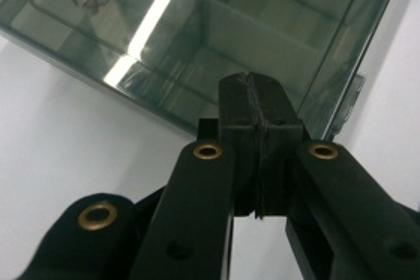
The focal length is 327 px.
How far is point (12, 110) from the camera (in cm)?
15.6
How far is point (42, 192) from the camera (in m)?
0.147
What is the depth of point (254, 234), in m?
0.146
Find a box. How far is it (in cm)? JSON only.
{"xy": [206, 12], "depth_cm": 13.3}
